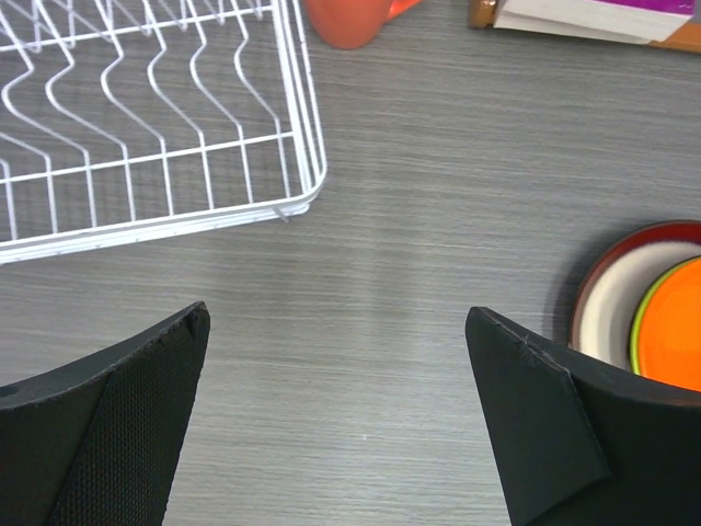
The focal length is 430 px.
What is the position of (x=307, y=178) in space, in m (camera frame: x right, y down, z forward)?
(-0.034, -0.067, 0.330)

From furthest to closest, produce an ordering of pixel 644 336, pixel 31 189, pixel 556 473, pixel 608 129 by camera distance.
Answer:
pixel 608 129 → pixel 31 189 → pixel 644 336 → pixel 556 473

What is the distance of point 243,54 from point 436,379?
0.314 m

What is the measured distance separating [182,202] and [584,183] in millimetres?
335

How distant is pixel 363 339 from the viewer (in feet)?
1.114

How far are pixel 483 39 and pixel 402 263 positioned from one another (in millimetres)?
211

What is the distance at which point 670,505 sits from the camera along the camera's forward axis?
6.3cm

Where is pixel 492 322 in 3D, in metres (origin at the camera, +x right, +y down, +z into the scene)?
(0.042, 0.017, 0.127)

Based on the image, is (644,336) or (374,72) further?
(374,72)

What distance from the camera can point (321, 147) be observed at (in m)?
0.355

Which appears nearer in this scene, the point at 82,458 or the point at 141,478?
the point at 82,458

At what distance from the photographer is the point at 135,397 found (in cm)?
9.7

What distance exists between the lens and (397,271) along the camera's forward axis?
0.347 metres

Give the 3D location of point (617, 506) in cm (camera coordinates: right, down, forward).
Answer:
(4.6, 4.2, 7.4)

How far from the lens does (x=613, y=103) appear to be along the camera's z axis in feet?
1.214

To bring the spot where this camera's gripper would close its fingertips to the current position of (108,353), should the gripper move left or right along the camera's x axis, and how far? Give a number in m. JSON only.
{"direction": "left", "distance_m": 0.053}

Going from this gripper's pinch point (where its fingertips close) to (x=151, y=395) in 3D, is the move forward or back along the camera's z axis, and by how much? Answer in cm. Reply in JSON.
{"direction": "back", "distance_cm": 4.5}

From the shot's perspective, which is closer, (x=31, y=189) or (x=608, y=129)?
(x=31, y=189)

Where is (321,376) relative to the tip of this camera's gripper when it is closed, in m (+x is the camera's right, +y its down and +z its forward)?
(-0.020, 0.068, 0.186)

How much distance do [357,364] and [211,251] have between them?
14.6 cm

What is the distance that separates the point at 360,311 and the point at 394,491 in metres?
0.139

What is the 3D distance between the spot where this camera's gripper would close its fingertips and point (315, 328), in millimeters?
194

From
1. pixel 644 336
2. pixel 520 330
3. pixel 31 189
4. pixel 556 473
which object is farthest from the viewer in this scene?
pixel 31 189

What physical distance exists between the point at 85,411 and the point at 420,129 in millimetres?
334

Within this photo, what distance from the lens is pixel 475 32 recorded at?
0.374 m

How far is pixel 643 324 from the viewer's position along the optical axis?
0.315 m

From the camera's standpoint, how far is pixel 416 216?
1.157 feet
